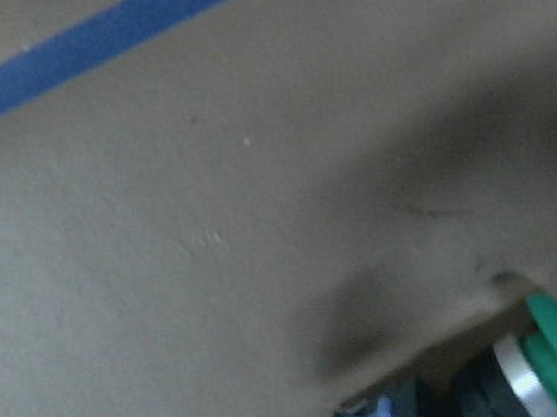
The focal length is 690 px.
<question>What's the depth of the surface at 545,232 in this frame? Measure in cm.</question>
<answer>~16.0 cm</answer>
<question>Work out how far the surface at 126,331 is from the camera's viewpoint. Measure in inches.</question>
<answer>~7.0 in</answer>
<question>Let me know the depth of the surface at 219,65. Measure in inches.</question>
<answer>~6.4 in</answer>
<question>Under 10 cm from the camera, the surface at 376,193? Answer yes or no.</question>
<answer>No</answer>
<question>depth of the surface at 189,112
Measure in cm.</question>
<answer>~16.5 cm</answer>
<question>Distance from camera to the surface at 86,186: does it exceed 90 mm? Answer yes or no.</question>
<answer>Yes</answer>
